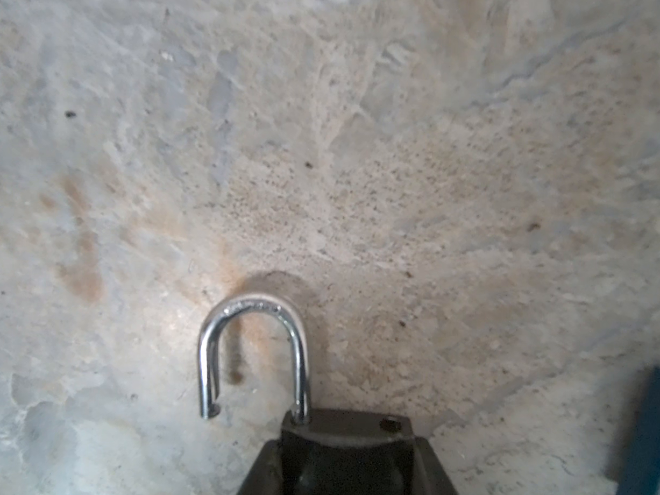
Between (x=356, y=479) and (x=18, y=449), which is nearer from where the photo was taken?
(x=356, y=479)

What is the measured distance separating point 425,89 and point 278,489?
9.0 cm

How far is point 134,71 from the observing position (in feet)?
0.287

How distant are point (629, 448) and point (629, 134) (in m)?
0.074

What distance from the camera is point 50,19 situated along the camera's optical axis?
0.087 meters

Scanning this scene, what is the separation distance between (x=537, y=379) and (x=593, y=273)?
2.8 centimetres

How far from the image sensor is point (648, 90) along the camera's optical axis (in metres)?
0.080

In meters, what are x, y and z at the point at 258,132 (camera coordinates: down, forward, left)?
(-0.025, 0.087, 0.017)

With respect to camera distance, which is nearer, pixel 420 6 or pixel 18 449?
pixel 420 6

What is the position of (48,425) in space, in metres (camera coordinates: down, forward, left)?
(0.046, 0.102, 0.079)

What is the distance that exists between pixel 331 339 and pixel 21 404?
8.8 cm

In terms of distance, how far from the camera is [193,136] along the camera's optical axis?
0.088 metres

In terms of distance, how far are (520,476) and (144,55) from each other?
137mm

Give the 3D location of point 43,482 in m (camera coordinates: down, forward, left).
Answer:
(0.063, 0.104, 0.082)

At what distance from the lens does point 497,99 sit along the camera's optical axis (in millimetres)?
82

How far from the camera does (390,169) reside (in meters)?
0.086

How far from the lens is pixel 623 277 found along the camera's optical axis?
86mm

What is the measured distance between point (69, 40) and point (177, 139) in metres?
0.032

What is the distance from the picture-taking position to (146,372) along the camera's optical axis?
0.320 ft

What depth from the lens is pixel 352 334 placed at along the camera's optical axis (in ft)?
0.302

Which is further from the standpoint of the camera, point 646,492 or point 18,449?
point 18,449
